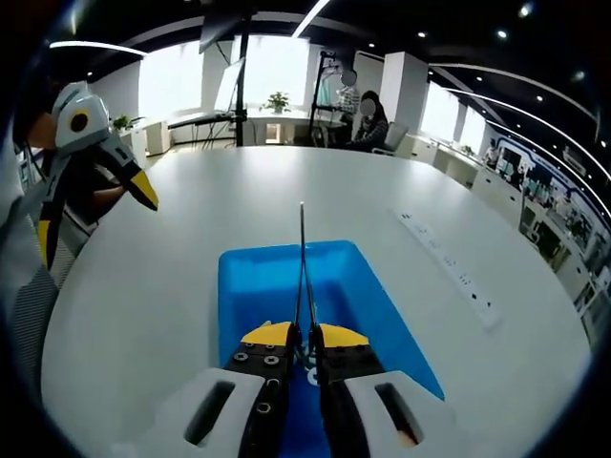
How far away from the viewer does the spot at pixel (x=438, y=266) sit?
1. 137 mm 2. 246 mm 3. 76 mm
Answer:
2
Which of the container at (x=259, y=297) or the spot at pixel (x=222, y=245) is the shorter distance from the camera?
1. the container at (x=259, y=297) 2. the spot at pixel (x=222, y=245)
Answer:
1
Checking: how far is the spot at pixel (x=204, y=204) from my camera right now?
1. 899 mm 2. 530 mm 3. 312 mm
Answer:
3
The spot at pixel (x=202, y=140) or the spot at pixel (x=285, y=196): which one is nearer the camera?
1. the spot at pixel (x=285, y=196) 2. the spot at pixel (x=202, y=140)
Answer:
1
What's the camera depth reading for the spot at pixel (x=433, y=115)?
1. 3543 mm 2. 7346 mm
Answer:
1
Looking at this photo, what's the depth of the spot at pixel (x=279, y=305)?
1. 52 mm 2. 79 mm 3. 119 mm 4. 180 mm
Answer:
4
